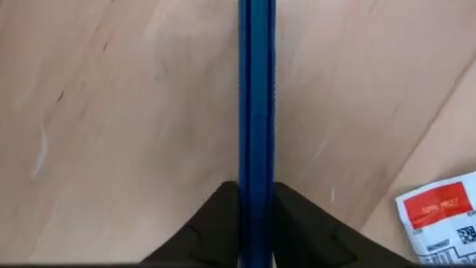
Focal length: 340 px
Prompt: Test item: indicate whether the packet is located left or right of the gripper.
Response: right

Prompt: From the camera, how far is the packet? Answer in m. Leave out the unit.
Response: 0.11

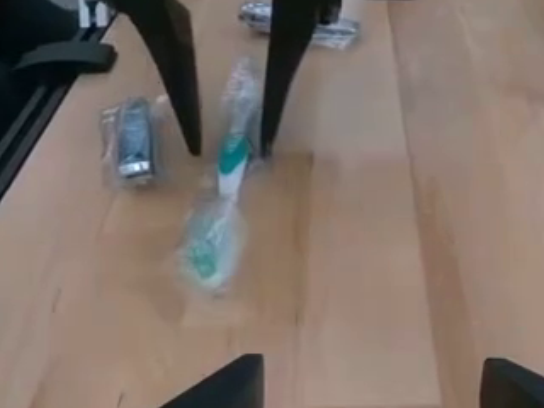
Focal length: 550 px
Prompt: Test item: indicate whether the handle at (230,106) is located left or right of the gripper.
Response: left

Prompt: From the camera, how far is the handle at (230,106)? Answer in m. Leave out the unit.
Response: 0.31

